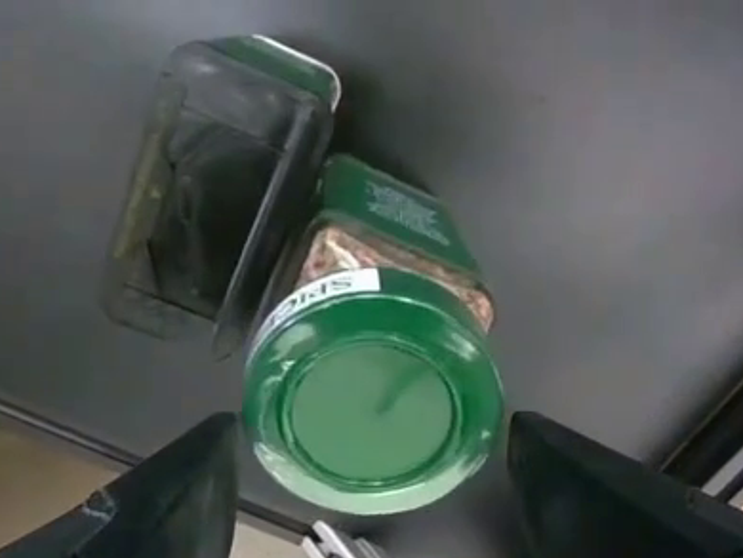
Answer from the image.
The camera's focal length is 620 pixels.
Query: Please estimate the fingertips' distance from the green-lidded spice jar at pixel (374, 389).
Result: approximately 1.5 cm
